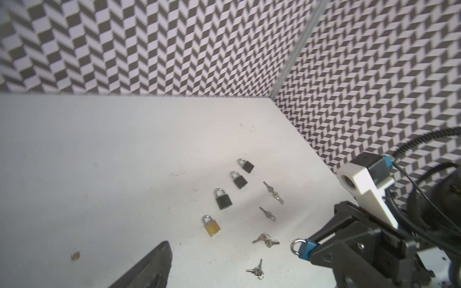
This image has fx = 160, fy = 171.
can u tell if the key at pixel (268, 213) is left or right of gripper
right
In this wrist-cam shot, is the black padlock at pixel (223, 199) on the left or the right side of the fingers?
left
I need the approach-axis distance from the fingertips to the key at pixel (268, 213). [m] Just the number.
0.267
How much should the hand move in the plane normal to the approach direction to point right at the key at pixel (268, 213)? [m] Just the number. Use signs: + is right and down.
(0.055, 0.233)
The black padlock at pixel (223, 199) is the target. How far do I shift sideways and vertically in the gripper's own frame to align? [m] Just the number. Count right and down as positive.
(-0.059, 0.178)
